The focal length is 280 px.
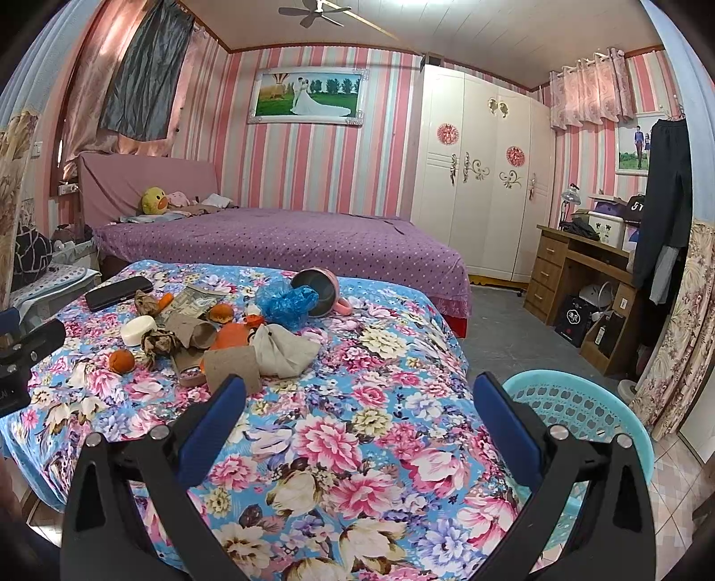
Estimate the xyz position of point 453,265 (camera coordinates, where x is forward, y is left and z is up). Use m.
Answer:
(1.127, -0.406, 0.121)

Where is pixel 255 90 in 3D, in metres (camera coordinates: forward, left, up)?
(2.438, 1.213, 2.409)

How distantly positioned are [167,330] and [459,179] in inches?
102.06

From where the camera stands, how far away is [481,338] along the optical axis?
1.529m

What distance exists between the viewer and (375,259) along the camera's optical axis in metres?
1.127

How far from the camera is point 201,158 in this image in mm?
2543

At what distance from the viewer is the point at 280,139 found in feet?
8.845

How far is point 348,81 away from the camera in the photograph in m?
2.456

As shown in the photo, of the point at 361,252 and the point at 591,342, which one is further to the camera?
the point at 591,342

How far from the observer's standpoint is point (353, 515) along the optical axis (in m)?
0.151

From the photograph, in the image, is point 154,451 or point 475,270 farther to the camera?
point 475,270

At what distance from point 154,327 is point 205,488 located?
0.866 feet

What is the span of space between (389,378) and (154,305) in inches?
14.45

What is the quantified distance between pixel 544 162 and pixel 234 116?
356.6cm

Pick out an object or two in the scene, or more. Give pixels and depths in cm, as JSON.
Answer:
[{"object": "blue plastic bag", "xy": [286, 302], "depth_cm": 37.3}, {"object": "turquoise basket", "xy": [581, 411], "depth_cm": 28.7}, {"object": "grey rag", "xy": [286, 349], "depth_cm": 31.3}]

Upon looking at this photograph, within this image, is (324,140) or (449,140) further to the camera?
(324,140)

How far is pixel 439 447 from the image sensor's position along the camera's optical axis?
0.210 meters

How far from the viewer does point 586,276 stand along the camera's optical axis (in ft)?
5.282
